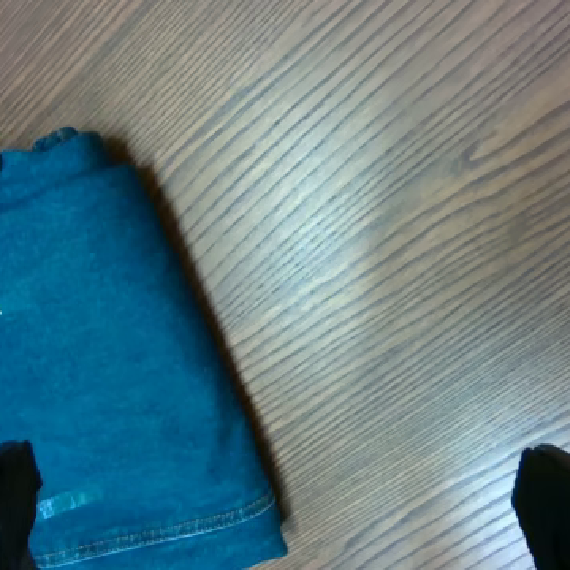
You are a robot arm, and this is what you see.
- left/right distance from the fingertips to the garment at (x=43, y=276)
(in cm) Round it.
- The off-center distance of the garment at (x=43, y=276) from the gripper centerline is 14 centimeters to the left.
- Advance the TCP 10 centimeters along its approach direction: would it remain short of the garment at (x=43, y=276)? True or false?
- true
